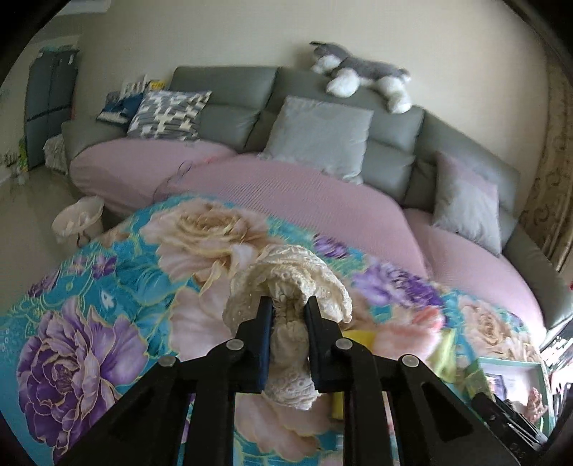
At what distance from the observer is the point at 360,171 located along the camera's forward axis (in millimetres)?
797

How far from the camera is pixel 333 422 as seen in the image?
163 mm

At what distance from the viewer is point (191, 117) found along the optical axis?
35.15 inches

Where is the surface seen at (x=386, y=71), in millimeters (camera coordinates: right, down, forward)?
(498, -864, 740)

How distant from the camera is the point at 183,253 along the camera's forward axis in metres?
0.292

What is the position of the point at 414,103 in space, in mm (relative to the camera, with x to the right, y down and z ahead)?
(738, -820, 894)

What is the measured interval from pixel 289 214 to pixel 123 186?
0.584 metres

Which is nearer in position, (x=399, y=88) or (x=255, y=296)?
(x=255, y=296)

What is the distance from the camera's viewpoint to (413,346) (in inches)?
6.72

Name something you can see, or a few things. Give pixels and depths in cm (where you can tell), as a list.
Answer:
- plush husky (358, 75): 81.8 cm
- floral blanket (107, 287): 21.1 cm
- bunched cream lace cloth (290, 272)
- white bin (79, 219)

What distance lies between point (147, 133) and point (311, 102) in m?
0.785

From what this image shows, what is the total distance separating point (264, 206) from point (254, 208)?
2.5cm

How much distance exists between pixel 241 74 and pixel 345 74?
57.3 centimetres

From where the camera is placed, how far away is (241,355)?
0.233 feet

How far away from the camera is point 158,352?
17.9 centimetres

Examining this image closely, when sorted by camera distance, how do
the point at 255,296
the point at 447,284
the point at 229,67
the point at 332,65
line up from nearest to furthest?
the point at 255,296 → the point at 447,284 → the point at 332,65 → the point at 229,67

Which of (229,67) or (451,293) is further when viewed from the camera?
(229,67)

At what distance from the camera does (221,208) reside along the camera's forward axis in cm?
42.7
